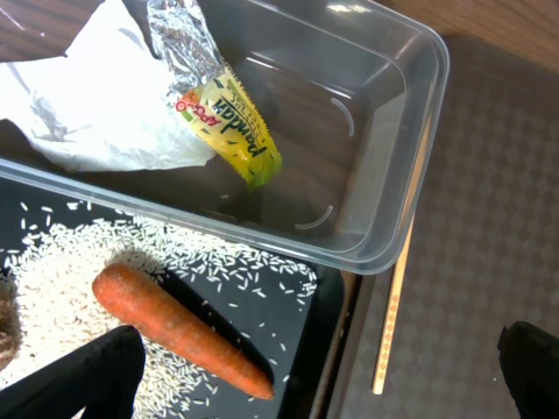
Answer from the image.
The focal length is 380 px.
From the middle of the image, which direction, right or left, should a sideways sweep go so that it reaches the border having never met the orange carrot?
right

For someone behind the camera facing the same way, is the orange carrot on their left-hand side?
yes

